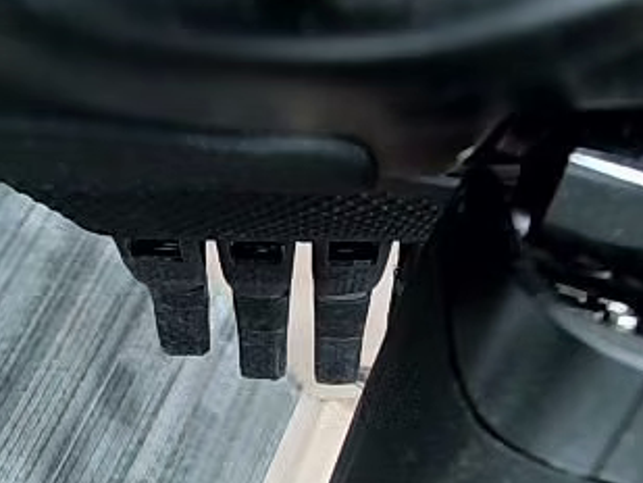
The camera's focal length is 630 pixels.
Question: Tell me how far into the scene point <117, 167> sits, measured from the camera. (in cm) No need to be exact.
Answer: 6 centimeters.

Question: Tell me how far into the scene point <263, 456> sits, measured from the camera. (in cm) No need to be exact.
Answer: 69 centimeters.

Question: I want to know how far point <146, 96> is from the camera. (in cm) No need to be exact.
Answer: 5 centimeters.

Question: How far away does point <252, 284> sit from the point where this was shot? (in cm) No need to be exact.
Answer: 14 centimeters.

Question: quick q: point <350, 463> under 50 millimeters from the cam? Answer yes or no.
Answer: No.

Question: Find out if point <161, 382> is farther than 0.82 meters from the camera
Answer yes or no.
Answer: No.

